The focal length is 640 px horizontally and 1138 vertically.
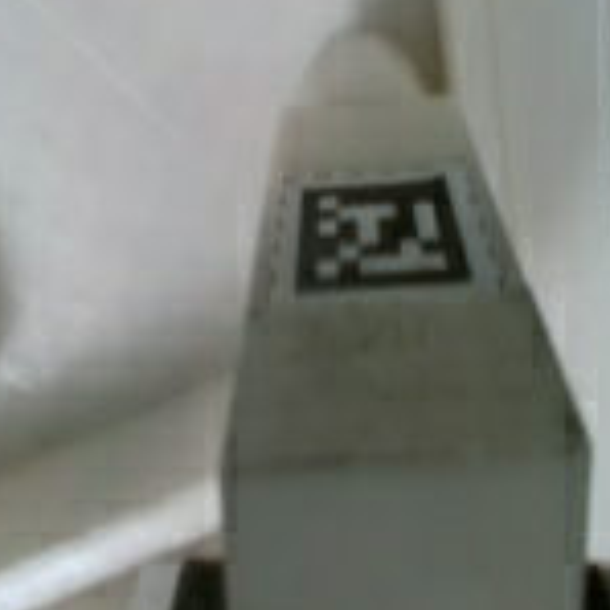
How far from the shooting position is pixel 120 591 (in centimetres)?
14.0

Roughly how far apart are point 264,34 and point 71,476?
2.87 inches

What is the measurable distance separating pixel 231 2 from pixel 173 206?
0.095ft

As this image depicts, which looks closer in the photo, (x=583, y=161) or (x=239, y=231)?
(x=583, y=161)

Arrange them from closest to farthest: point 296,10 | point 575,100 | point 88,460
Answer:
1. point 575,100
2. point 296,10
3. point 88,460

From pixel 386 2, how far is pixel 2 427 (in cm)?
10.6

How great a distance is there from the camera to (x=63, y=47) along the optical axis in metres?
0.14

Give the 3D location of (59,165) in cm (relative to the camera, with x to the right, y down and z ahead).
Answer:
(-5.3, -1.7, 14.3)

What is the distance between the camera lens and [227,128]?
0.14 metres

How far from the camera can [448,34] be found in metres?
0.11

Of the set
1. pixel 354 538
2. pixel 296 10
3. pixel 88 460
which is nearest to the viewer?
pixel 354 538

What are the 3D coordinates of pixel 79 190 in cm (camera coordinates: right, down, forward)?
(-4.9, -1.4, 14.4)

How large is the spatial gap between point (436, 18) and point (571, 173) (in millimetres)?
35

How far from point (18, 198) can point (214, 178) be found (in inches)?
1.68

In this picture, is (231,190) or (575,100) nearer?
(575,100)

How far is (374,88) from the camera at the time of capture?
0.12 m

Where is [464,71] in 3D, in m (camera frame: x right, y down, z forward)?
(0.027, -0.022, 0.108)

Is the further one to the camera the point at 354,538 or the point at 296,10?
the point at 296,10

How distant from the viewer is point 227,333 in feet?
0.49

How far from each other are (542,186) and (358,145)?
0.04m

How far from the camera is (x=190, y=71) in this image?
5.37 inches

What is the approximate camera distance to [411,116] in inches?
4.18

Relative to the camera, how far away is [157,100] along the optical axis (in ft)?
0.45
